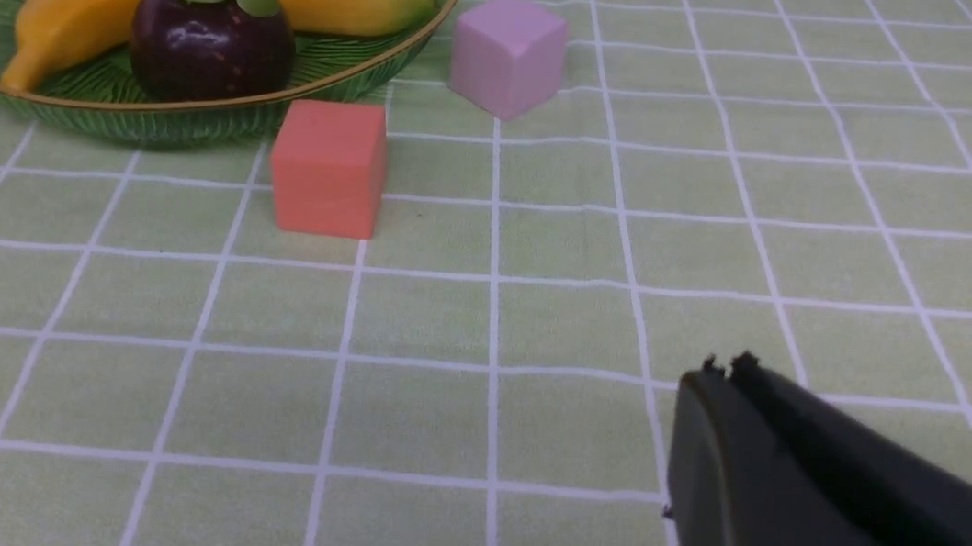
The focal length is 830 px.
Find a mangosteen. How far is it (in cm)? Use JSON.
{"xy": [214, 51], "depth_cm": 30.9}
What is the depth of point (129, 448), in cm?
24.1
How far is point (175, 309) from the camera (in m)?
0.278
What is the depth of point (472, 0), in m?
0.427
